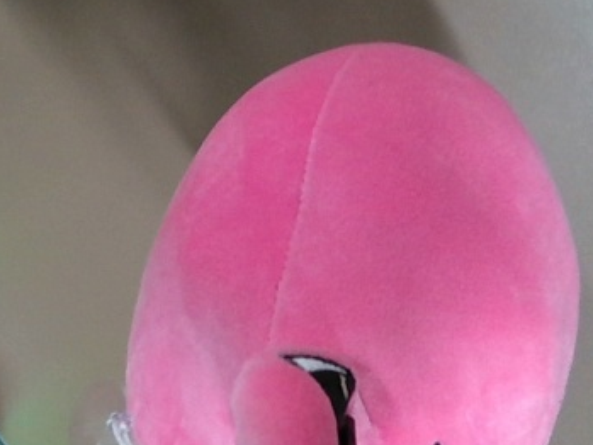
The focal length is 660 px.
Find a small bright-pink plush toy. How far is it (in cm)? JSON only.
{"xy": [366, 225], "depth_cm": 17.7}
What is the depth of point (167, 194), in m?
0.448
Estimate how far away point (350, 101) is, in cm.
19.7
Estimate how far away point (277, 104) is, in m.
0.203
